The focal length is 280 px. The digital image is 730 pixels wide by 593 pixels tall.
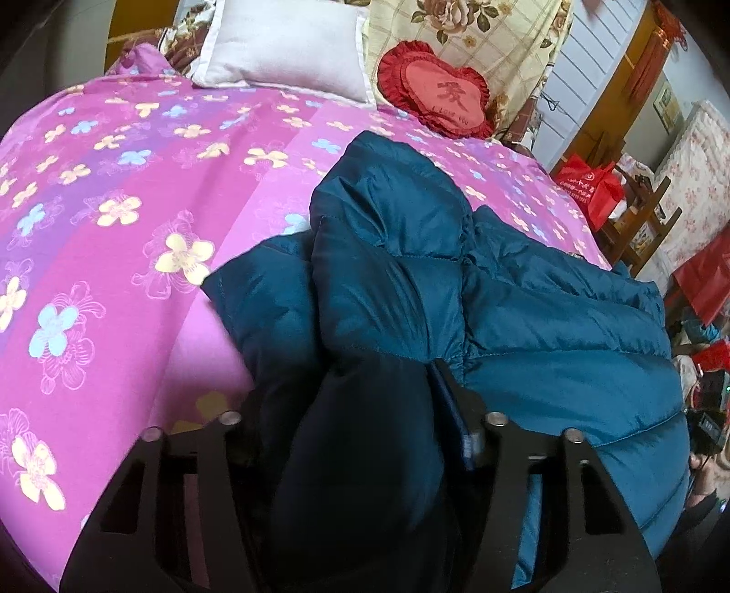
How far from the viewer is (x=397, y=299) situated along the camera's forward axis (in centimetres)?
12.6

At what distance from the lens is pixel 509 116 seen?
73.8 cm

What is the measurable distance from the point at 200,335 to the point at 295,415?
0.069m

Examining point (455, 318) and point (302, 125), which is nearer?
point (455, 318)

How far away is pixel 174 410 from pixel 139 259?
0.094 m

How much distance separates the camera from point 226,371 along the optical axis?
11.5 cm

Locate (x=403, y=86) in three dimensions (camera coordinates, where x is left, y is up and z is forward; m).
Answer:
(-0.126, 0.644, 0.671)

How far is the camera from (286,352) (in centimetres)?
10.6

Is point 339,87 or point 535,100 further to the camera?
point 535,100

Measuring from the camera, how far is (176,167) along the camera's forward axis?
0.616ft

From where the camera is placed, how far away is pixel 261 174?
8.60 inches

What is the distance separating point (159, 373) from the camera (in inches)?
3.93

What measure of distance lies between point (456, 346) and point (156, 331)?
0.149m

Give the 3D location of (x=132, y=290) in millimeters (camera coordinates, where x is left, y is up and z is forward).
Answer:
(125, 4, 116)

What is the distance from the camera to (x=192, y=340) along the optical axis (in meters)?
0.116

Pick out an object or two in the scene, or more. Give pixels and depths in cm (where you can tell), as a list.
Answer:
- teal quilted puffer jacket [525, 319]: 13.2 cm
- white pillow [283, 50]
- red bag [589, 183]: 89.2 cm
- red heart cushion [438, 96]: 68.5 cm
- pink flowered bedspread [114, 228]

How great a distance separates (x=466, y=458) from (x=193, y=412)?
10.6cm

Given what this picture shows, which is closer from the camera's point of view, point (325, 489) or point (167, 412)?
point (325, 489)
